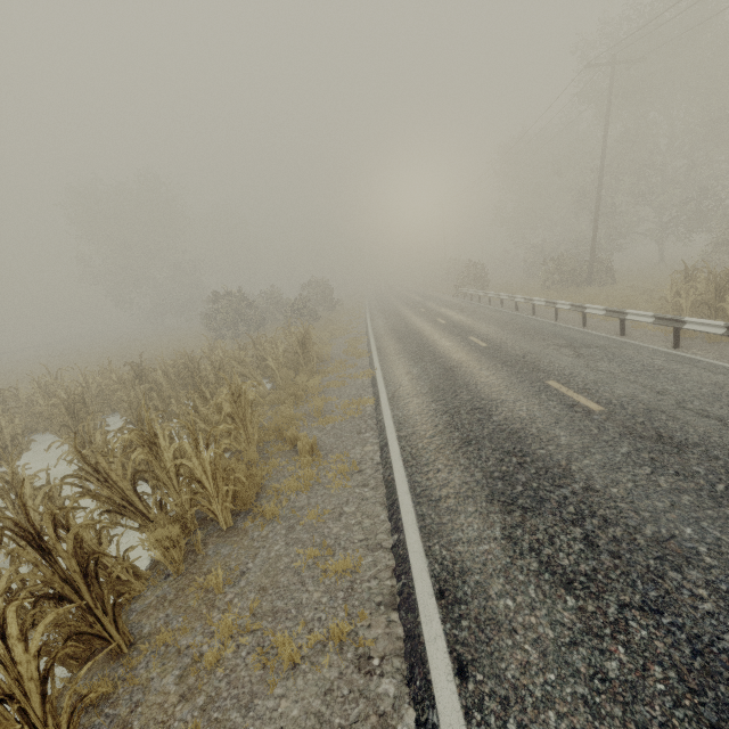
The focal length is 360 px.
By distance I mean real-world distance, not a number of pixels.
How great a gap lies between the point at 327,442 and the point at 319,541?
2869 millimetres

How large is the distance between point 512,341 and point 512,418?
624cm

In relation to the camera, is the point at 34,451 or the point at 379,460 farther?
the point at 34,451

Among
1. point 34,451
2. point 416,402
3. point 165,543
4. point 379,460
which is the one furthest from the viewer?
point 34,451

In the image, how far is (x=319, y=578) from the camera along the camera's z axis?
4070 mm

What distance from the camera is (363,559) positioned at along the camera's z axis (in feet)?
13.8

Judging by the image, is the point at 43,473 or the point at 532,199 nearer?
the point at 43,473

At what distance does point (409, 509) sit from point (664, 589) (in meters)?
2.55

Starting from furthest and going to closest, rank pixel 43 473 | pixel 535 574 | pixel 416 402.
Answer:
pixel 43 473, pixel 416 402, pixel 535 574

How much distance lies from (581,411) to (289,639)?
5.66 m

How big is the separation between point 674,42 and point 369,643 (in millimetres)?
33284

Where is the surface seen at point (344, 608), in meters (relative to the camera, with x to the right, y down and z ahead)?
(-0.19, 2.35, 3.51)

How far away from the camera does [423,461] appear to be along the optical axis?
5766mm

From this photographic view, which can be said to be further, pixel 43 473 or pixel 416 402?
pixel 43 473

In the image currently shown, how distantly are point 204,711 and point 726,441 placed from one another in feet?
21.9

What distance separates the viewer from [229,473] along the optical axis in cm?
584

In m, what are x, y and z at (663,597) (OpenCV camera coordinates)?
(2.45, 1.91, 2.99)

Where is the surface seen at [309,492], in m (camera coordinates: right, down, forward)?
(-0.87, 2.02, 5.76)

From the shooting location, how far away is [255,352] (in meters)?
14.2

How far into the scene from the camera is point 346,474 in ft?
20.0

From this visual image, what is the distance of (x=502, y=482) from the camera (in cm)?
486

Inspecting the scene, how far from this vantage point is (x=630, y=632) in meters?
2.79
